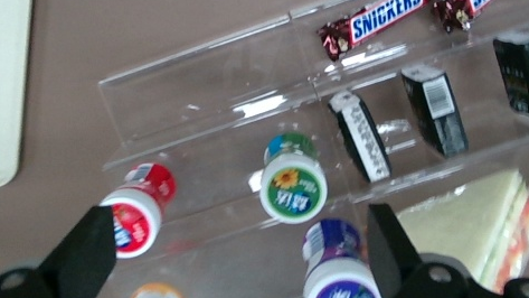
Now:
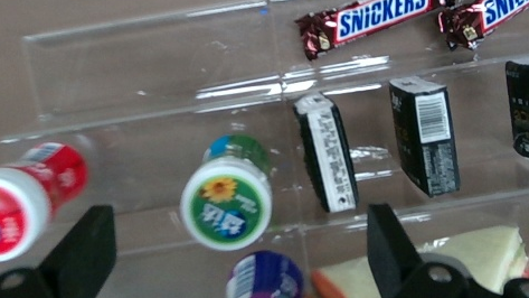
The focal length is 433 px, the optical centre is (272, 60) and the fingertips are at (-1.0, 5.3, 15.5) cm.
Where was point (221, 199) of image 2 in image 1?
[289, 185]
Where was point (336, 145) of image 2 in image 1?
[367, 130]
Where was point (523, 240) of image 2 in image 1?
[523, 178]
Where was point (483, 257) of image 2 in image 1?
[491, 196]
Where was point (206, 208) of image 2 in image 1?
[279, 194]
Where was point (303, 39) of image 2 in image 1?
[325, 46]
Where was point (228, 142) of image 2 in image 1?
[282, 141]
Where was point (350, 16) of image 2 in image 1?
[360, 21]
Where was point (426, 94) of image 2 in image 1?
[431, 80]
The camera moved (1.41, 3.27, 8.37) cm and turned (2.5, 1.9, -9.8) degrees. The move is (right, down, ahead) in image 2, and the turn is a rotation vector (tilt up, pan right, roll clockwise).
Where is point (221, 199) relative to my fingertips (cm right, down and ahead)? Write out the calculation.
Match in image 1: (289, 185)
Lens distortion: small
Corrected for the turn = (289, 185) rotated by (-2.5, -1.9, 9.8) degrees = (251, 206)
Shift in x = 251 − 221 = 30 px
Pixels from centre = 251 − 272 = -21 px
Depth = (focal length × move right − pixels from centre × move ahead) ÷ shift = (433 × 1.41 − (-21) × 8.37) ÷ 30 = (610.53 − (-175.77)) ÷ 30 = 786.3 ÷ 30 = 26.2 cm
Right of the camera = (x − centre x) × depth ÷ focal length = (221 − 272) × 26.2 ÷ 433 = -3.1 cm
Down from the camera = (y − centre y) × depth ÷ focal length = (199 − 60) × 26.2 ÷ 433 = 8.4 cm
From the fingertips = (right, down, depth) − fingertips = (-3.1, 8.4, 26.2) − (-1.0, 5.3, 15.5) = (-2.1, 3.1, 10.7) cm
Between the fingers? no
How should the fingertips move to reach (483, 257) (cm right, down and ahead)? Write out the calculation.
Match in image 1: (491, 196)
Lens distortion: small
Corrected for the turn = (491, 196) rotated by (-2.5, -1.9, 9.8) degrees = (449, 249)
Shift in x = 449 − 483 = -34 px
Pixels from centre = 449 − 272 = 177 px
Depth = (focal length × move right − pixels from centre × move ahead) ÷ shift = (433 × 1.41 − 177 × 8.37) ÷ (-34) = (610.53 − 1481.49) ÷ (-34) = -870.96 ÷ (-34) = 25.6 cm
Right of the camera ≈ 12.7 cm
Down from the camera ≈ 11.8 cm
From the fingertips = (right, down, depth) − fingertips = (12.7, 11.8, 25.6) − (-1.0, 5.3, 15.5) = (13.7, 6.5, 10.1) cm
Between the fingers? no
